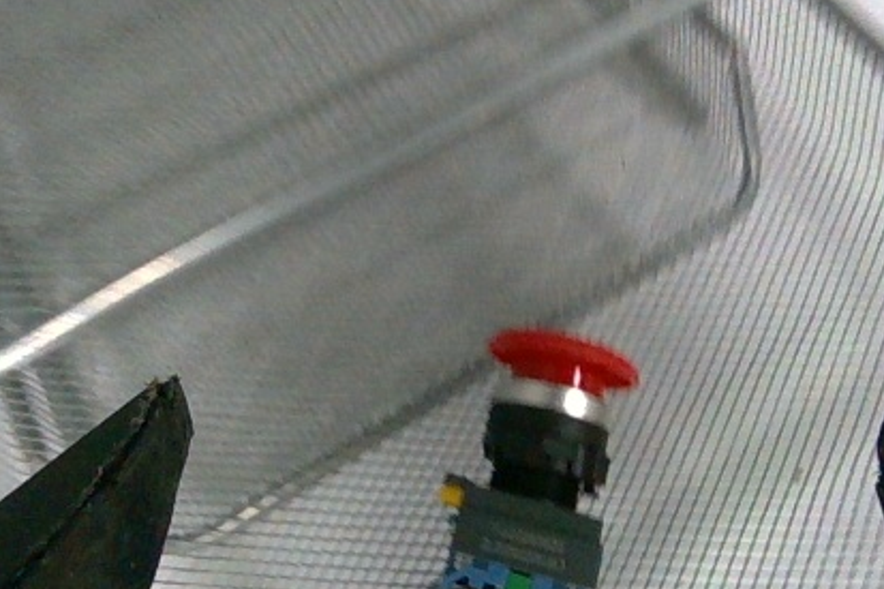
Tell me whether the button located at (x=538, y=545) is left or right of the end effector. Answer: right
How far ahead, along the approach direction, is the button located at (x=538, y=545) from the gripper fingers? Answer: ~5.9 cm
